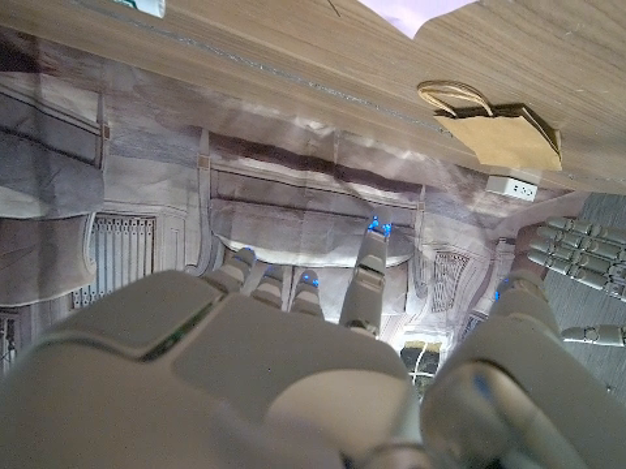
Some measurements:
Q1. Distance from camera: which is greater, the point at x=590, y=202 or the point at x=595, y=267?
A1. The point at x=590, y=202.

Q2. Where along the depth axis is the point at x=470, y=115, counting from the camera? Roughly is fine.
A2. 34 cm.

Q3. I want to know how far the point at x=590, y=202 is from the point at x=505, y=186. Roughly is fine.
A3. 42 cm.

Q4. Depth reading at the point at x=296, y=241? Roughly is fine.
A4. 66 cm.

Q5. 40 cm: is the point at x=393, y=17 farther than that from the camera?
A5. No.

Q6. Report the depth value at the point at x=505, y=186. Roughly is fine.
A6. 85 cm.

